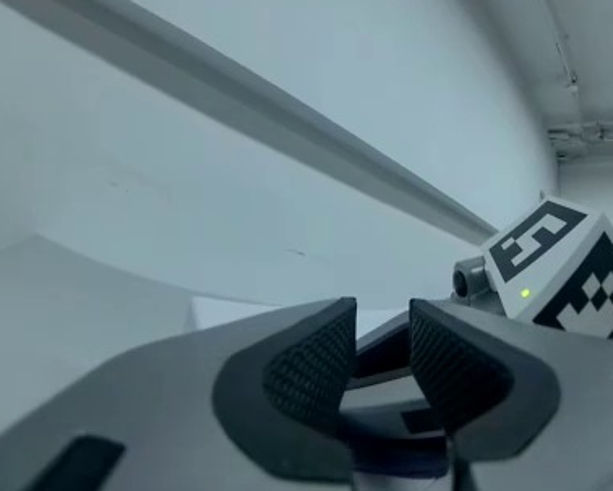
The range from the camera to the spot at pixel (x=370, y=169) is 1089 millimetres.
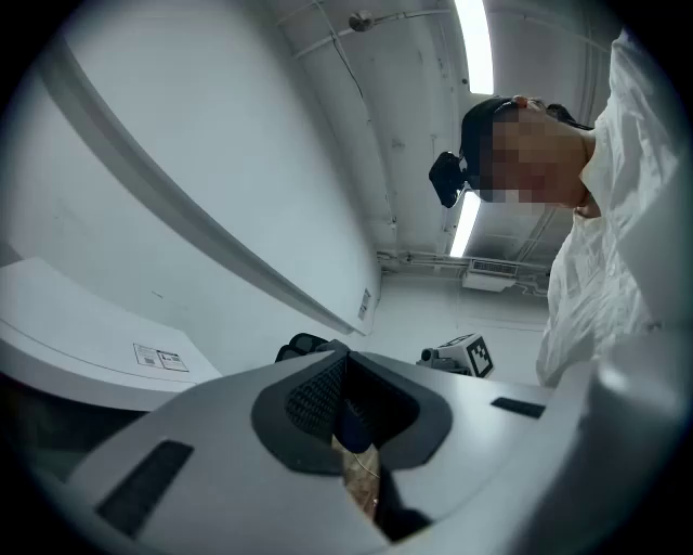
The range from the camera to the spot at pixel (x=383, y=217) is 2474 millimetres.
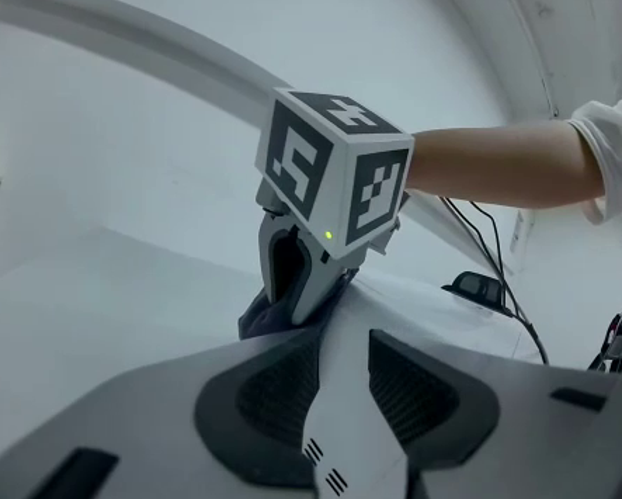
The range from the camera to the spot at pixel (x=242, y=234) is 884 millimetres.
